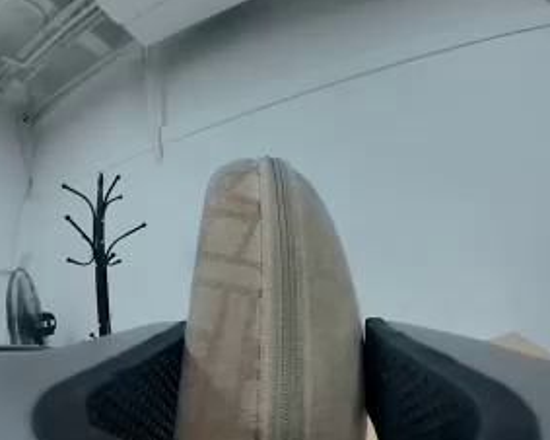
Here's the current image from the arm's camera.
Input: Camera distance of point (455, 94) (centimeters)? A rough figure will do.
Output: The camera is 136 cm from point (455, 94).
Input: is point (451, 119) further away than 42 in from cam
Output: Yes.
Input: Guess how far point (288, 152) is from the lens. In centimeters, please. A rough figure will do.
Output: Roughly 167 cm from the viewpoint.
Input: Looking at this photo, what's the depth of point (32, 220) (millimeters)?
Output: 2572 mm or so.
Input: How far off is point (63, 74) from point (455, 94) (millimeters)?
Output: 3489 mm or so.
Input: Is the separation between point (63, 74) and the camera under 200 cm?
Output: No.
